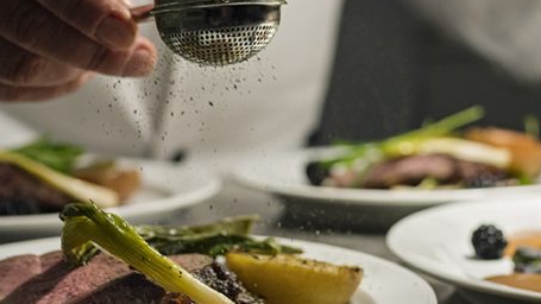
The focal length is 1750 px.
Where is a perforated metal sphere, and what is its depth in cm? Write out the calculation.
Position in the image: (216, 6)
Endpoints: (152, 8), (287, 2)
Size in the image = √((287 - 152)² + (8 - 2)²) = 135 px
Actual size ≈ 6.5 cm
Depth = focal length × actual size / size in the image = 1750 × 6.5 / 135 = 84.3 cm
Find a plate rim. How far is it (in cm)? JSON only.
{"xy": [21, 221], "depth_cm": 106.8}
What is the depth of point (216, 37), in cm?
85.0
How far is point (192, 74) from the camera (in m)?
0.87
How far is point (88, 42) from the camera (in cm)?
88.5
